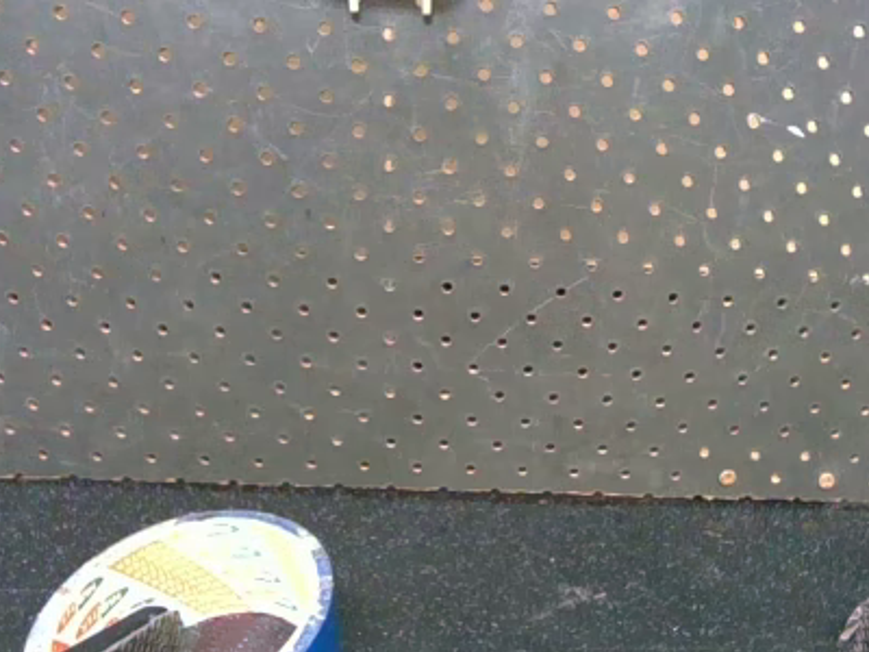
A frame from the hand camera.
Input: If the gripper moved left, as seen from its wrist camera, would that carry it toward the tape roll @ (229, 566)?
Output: yes
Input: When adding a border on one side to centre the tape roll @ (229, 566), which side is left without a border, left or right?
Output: right
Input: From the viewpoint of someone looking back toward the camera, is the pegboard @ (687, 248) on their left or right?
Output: left
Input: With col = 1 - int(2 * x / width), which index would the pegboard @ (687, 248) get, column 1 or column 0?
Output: column 0
